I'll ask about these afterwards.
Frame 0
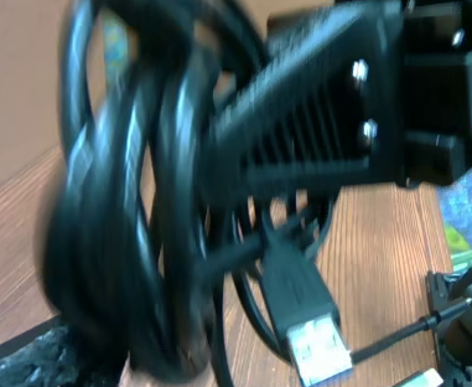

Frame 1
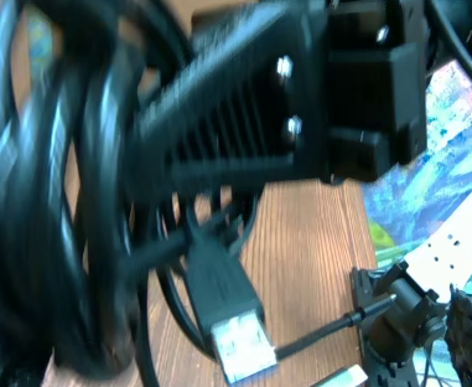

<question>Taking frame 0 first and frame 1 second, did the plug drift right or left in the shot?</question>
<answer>left</answer>
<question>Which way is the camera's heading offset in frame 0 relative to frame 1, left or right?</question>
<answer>left</answer>
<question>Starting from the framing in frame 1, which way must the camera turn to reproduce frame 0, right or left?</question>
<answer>left</answer>
